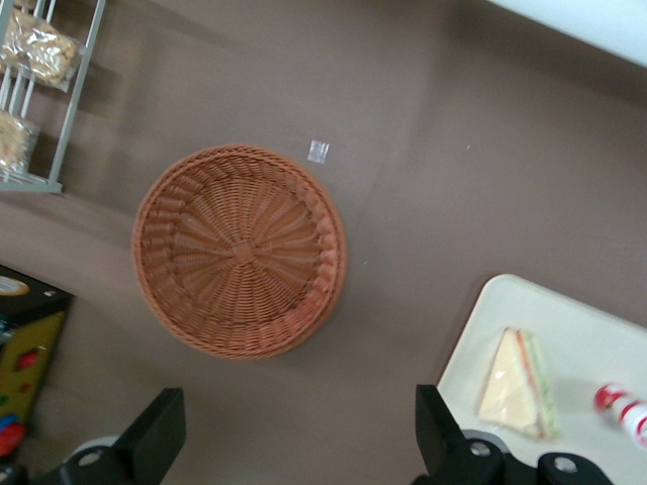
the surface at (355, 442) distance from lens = 614 mm
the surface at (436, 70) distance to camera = 557 mm
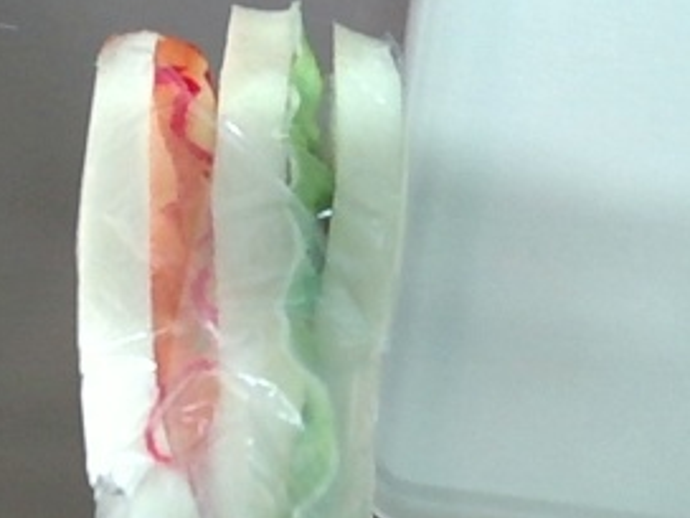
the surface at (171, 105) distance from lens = 150 mm
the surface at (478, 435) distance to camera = 452 mm
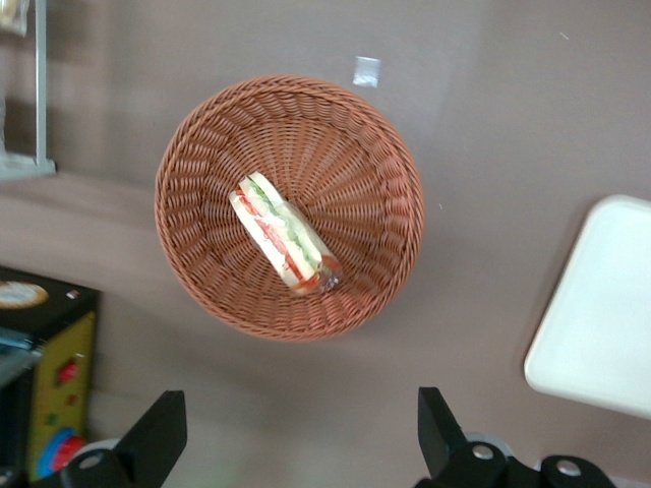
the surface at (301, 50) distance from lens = 438 mm
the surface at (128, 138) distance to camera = 469 mm
